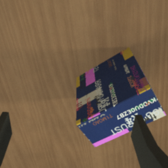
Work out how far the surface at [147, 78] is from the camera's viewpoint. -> 288 millimeters
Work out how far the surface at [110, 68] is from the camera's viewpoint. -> 251 millimeters
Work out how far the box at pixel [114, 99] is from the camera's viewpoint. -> 202 millimeters
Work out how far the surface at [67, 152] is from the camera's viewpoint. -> 349 millimeters
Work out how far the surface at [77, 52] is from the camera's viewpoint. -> 269 millimeters
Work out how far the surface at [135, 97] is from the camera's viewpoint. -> 191 millimeters
